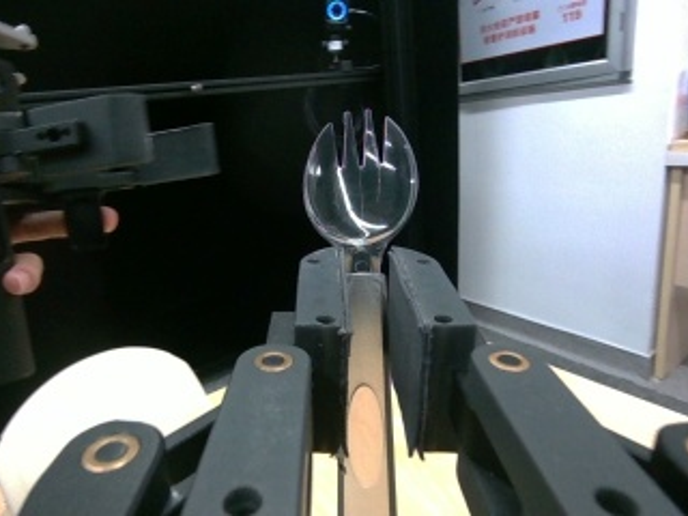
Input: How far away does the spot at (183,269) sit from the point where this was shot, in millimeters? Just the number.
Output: 1394
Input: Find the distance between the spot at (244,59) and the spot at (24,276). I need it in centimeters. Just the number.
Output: 132
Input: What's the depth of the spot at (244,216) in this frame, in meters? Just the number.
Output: 1.48
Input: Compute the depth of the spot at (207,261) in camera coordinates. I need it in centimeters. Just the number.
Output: 143
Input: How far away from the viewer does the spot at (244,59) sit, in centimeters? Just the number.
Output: 138
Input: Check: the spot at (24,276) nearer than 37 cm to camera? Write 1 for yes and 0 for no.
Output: 1
